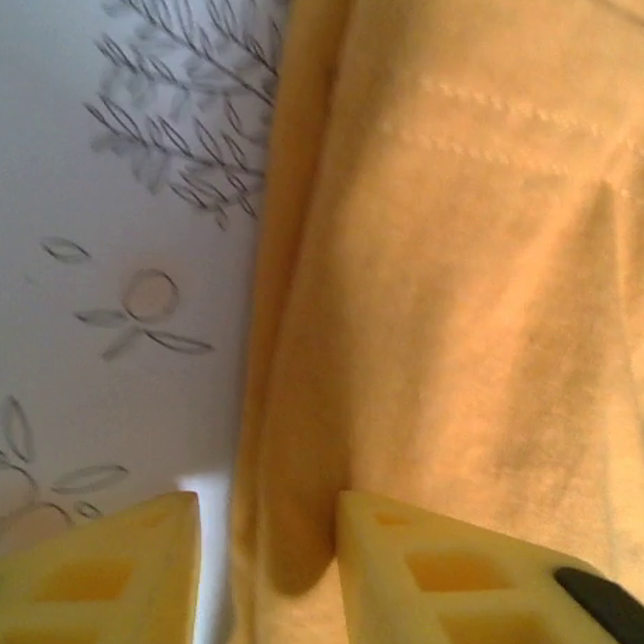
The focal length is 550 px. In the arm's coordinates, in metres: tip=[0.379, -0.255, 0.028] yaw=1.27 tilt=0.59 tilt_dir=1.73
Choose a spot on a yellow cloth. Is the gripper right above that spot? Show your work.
Yellow cloth: at (478, 338)
Where the gripper would land: (271, 514)
Gap right in the picture ≈ 0.041 m
Gap up in the picture ≈ 0.026 m
Picture right, in the arm's axes = (cos(yaw), sin(yaw)) = (cos(1.27), sin(1.27)) = (0.296, 0.955)
Picture up, in the arm's axes = (-sin(yaw), cos(yaw)) = (-0.955, 0.296)
Move = gap right * picture right + gap up * picture up = 0.041 * (0.296, 0.955) + 0.026 * (-0.955, 0.296) = (-0.013, 0.047) m
Target = tip + move = (0.379, -0.255) + (-0.013, 0.047) = (0.366, -0.208) m
Length of the move = sqrt((-0.013)^2 + 0.047^2) = 0.049 m
Lined up (within 0.02 m)? 0.049 >= 0.02, so no
